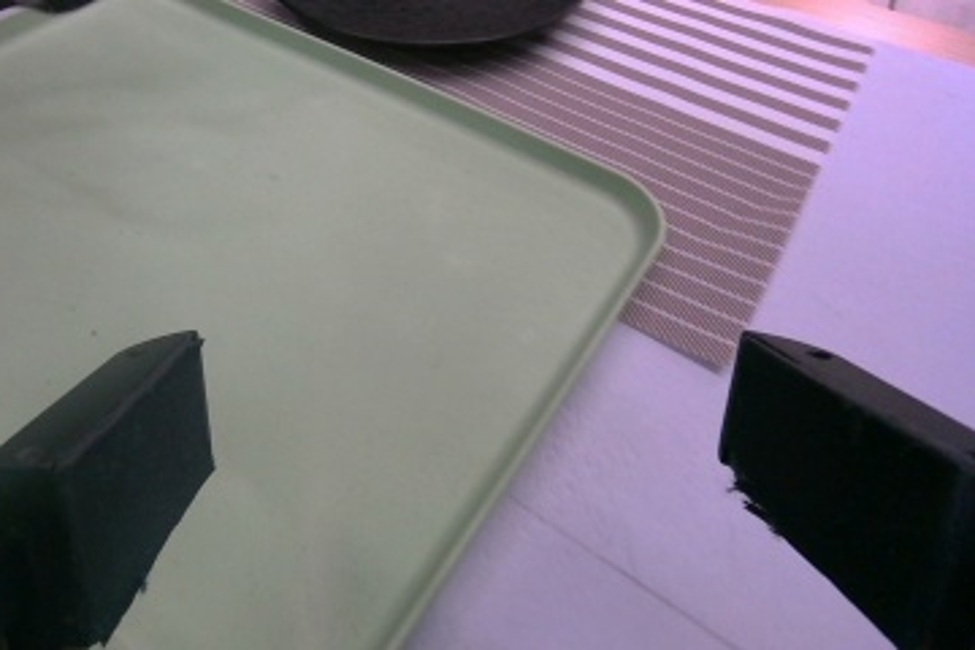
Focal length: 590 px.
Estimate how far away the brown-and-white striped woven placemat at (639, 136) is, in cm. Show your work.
True size: about 20.0 cm
Opposite edges: (458, 52), (800, 210)
Size in the image = sqrt((800 - 458)^2 + (210 - 52)^2) = 377 px
Distance from the camera = focal length * true size / size in the image = 590 * 20.0 / 377 = 31.3 cm
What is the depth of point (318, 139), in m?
0.296
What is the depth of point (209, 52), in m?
0.340
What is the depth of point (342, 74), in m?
0.324
